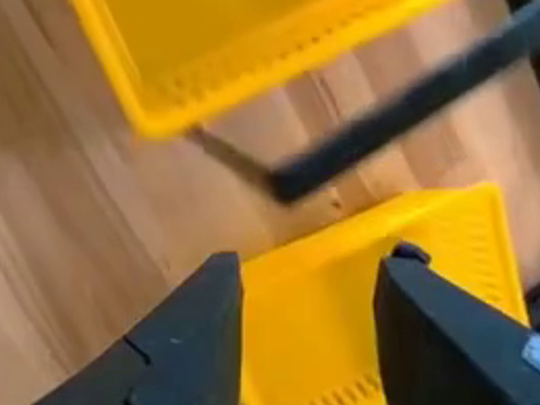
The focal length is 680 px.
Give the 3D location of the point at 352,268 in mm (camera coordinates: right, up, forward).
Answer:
(45, -36, 376)

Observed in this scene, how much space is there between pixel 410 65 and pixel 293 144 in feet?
0.258

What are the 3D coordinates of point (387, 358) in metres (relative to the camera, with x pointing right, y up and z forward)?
(0.017, -0.022, 0.099)

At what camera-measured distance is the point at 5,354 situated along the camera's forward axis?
0.324 m

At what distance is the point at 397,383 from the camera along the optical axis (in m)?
0.095

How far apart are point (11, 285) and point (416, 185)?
0.722 feet

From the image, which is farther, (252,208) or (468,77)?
(252,208)

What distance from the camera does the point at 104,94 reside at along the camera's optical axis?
0.316m

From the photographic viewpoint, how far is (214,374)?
71mm

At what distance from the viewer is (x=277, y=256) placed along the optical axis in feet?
1.157

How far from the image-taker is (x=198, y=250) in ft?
1.138

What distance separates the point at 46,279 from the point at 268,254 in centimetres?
11.2

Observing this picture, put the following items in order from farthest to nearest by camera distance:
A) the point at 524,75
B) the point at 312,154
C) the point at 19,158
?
the point at 524,75 > the point at 19,158 > the point at 312,154

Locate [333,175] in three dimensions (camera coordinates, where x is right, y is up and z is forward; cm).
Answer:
(1.5, 0.7, 16.7)

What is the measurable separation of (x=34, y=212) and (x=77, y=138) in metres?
0.041

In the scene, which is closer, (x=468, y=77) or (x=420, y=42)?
(x=468, y=77)

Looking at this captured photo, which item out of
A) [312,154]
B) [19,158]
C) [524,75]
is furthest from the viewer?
[524,75]

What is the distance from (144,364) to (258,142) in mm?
281

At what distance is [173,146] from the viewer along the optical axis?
33.2cm

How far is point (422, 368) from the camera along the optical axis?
0.281 ft

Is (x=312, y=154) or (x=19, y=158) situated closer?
(x=312, y=154)

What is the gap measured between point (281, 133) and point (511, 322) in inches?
10.78

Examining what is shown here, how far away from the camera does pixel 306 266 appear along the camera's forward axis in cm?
34.0
